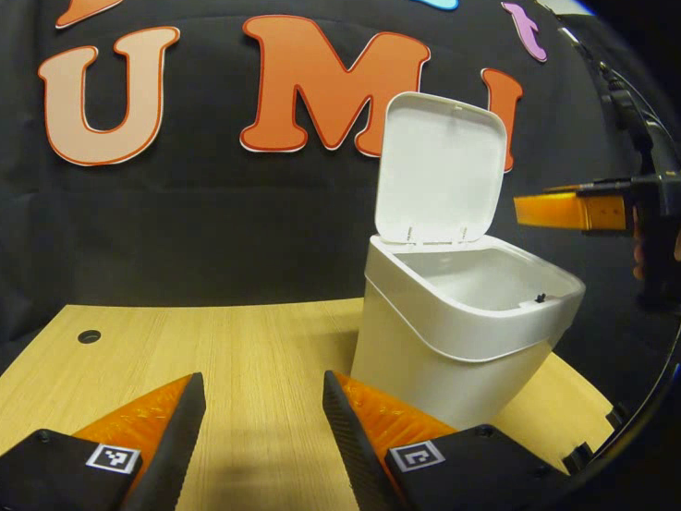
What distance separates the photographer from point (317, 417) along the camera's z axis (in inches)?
14.92

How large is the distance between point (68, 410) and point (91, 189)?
448mm

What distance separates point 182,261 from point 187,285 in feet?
0.228

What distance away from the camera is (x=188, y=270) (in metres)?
0.530

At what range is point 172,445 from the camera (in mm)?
68

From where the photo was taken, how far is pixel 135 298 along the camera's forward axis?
52.0cm

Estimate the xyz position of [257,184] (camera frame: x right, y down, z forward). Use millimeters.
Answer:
(-142, -144, 492)

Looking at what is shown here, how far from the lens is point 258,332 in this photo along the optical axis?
55.1 centimetres

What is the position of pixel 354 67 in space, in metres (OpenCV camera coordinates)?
(0.052, -0.377, 0.435)

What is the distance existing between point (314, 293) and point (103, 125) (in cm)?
58.3

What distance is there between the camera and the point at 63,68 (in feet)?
0.773

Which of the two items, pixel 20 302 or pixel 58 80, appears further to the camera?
pixel 20 302

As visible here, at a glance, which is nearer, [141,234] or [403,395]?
[403,395]

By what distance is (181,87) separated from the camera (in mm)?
354

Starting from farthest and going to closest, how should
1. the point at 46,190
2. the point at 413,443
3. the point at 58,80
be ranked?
the point at 46,190 → the point at 58,80 → the point at 413,443

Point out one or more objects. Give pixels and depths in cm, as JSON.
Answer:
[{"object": "desk", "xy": [241, 356], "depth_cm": 47.8}]

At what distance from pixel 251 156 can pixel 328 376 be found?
44.0 cm

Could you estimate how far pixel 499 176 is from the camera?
14.24 inches
